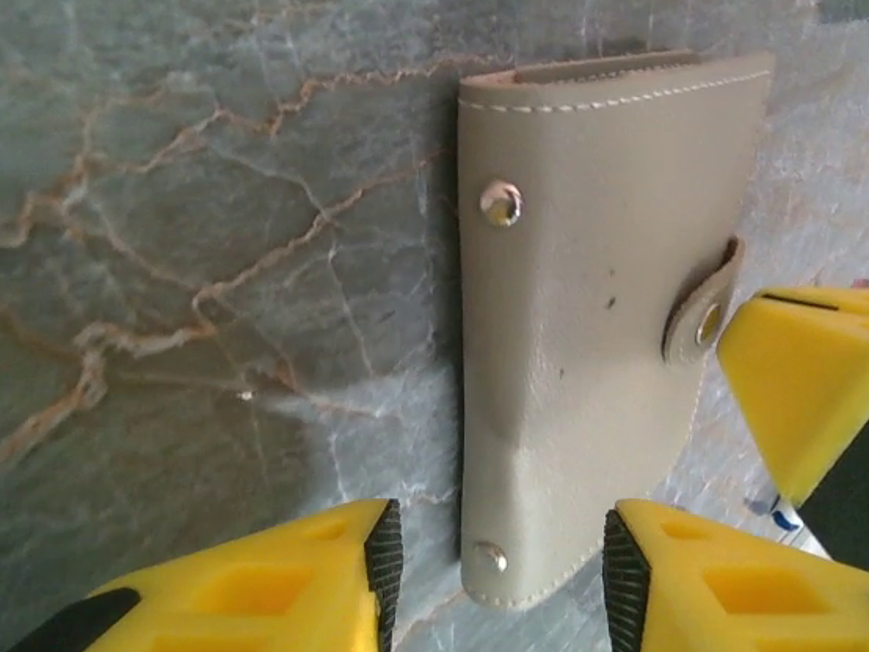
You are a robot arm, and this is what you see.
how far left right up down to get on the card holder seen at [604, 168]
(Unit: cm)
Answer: Jog 1.5cm to the right and 4.9cm up.
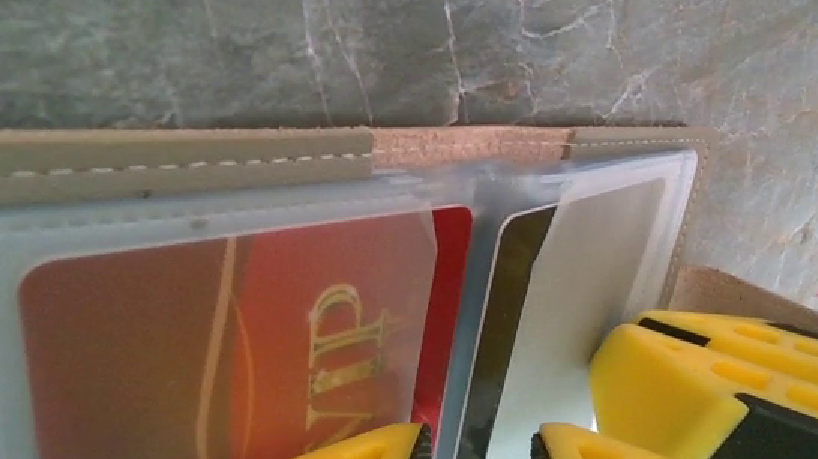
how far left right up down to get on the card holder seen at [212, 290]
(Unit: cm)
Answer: Jog 2.9cm to the left and 3.9cm up.
